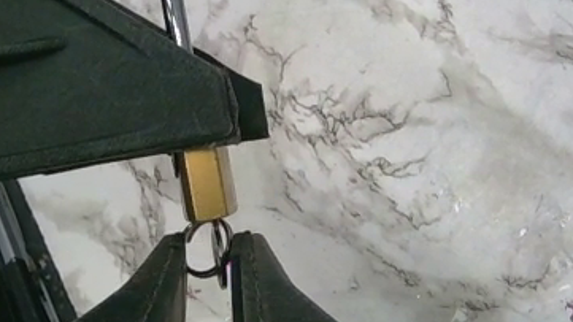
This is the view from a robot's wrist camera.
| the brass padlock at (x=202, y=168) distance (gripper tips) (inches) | 1.2 |
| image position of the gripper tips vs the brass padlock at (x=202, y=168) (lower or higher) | lower |
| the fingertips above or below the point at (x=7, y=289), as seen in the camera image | above |
